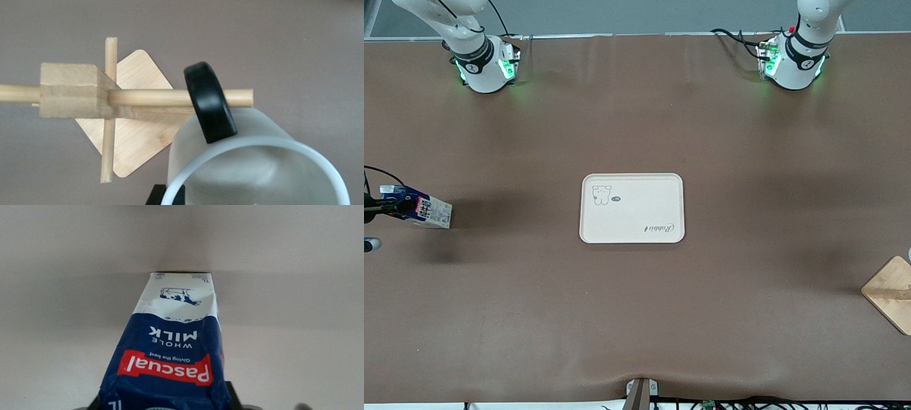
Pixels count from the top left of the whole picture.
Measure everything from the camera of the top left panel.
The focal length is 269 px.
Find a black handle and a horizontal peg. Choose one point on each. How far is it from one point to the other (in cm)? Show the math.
Black handle: at (209, 102), depth ≈ 12.6 cm
Horizontal peg: at (161, 98), depth ≈ 15.4 cm
Offset across the image ≈ 2.5 cm
Depth offset = 15.4 − 12.6 = 2.8 cm
Straight-line distance = √(offset across the image² + depth offset²) = √(2.5² + 2.8²) = 3.8 cm
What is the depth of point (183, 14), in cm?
47.8
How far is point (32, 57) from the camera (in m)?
0.45
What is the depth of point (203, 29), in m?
0.48
